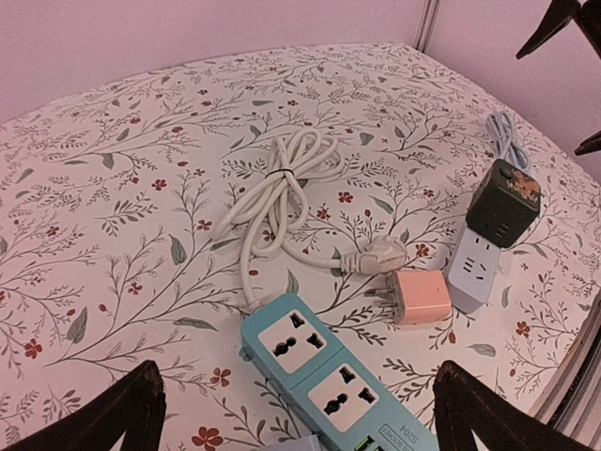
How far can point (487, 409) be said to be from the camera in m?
0.06

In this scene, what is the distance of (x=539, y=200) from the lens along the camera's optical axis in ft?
0.77

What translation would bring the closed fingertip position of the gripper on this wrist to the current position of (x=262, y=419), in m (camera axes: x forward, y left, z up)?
(0.093, 0.024, -0.081)

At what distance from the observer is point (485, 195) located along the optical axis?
0.25 metres

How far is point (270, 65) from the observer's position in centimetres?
54.2

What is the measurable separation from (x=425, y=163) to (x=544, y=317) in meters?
0.24

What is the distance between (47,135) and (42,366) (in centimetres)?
35.2

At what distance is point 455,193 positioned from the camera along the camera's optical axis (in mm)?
356

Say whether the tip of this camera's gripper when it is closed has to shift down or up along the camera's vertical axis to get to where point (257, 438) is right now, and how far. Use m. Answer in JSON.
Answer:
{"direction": "down", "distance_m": 0.092}

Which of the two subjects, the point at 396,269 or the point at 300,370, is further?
the point at 396,269

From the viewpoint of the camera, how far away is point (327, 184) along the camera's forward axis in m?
0.34

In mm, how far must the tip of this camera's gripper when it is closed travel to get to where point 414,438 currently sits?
127

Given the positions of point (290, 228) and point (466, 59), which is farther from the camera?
point (466, 59)

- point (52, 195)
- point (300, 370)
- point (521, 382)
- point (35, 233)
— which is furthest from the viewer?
point (52, 195)

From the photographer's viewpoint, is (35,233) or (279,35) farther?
(279,35)

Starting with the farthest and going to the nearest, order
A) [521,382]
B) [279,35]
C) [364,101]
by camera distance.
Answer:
[279,35]
[364,101]
[521,382]

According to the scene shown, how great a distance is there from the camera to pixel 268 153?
0.37 meters

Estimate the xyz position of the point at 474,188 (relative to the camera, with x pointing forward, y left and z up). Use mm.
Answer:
(369, -229, 41)

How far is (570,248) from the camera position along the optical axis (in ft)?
1.04

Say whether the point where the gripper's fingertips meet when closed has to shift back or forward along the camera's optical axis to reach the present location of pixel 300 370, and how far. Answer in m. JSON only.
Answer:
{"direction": "forward", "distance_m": 0.091}

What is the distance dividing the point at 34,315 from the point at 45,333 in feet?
0.08

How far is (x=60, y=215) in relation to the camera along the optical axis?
277mm

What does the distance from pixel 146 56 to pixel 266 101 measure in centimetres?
26.0

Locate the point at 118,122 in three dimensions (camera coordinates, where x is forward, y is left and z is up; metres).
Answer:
(0.392, 0.254, 0.139)

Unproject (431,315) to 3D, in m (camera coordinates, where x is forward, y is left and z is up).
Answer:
(0.223, -0.103, -0.073)

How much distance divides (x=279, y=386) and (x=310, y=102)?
1.291 feet

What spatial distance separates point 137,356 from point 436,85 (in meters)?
0.67
